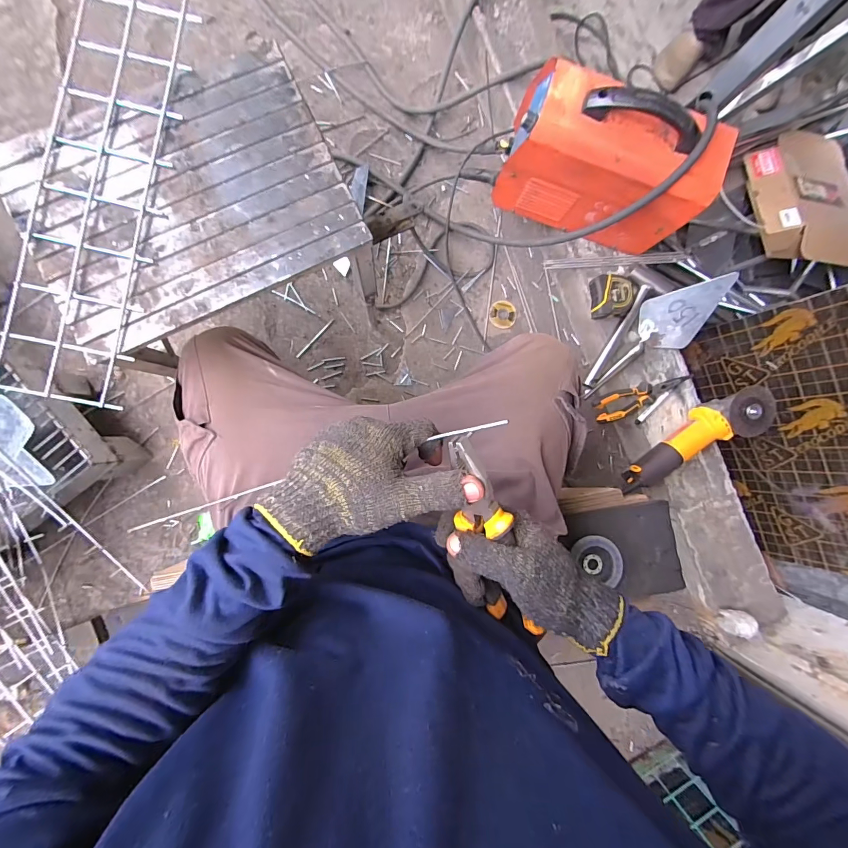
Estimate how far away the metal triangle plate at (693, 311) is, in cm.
75.9
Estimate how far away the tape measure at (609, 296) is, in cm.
77.4
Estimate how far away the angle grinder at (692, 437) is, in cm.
77.1
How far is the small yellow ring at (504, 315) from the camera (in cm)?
87.5
